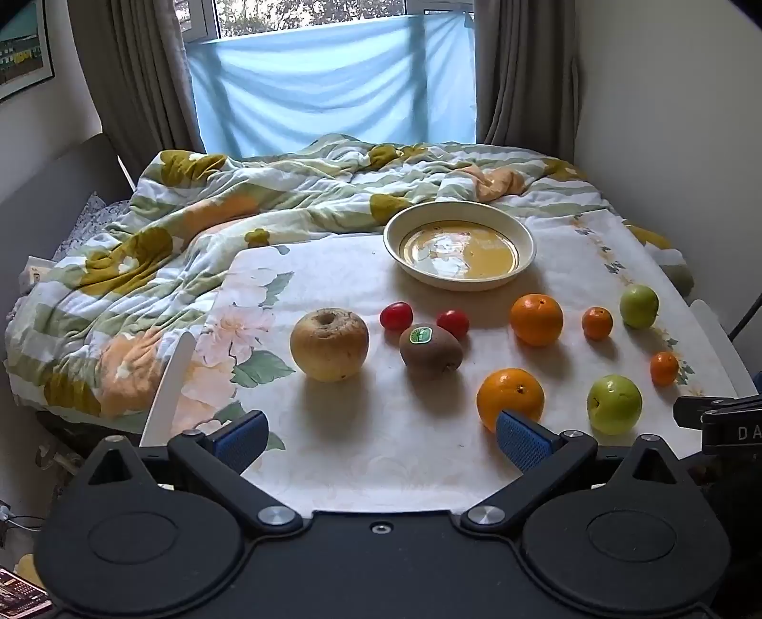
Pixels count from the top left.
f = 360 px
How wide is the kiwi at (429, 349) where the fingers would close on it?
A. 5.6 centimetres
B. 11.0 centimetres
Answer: A
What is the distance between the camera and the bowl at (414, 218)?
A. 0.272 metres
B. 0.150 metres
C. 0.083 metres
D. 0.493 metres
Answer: D
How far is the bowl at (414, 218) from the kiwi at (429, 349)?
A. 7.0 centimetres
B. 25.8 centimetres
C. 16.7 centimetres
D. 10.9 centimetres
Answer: B
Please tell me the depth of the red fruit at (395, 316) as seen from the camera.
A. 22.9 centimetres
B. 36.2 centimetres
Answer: B
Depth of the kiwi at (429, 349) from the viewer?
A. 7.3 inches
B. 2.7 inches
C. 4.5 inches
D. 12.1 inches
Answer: D
